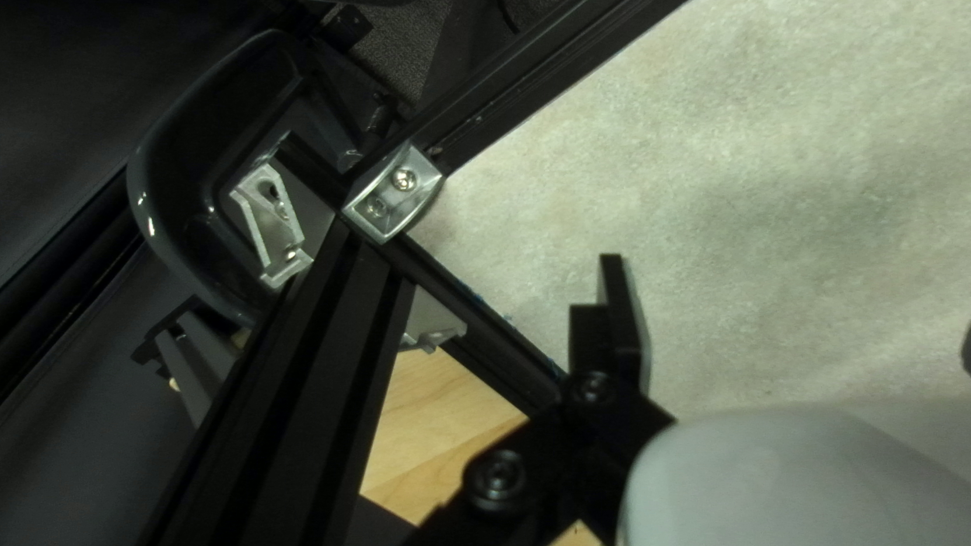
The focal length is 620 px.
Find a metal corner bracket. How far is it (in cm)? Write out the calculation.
Position in the image: (392, 192)
Edge pixels: (360, 229), (427, 158)
Size in the image = √((427 − 360)² + (229 − 158)²) = 98 px
Real size ≈ 3.5 cm
Depth = focal length × real size / size in the image = 620 × 3.5 / 98 = 22.1 cm
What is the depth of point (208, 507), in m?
0.134
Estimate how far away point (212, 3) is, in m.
0.855
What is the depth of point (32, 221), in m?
0.518
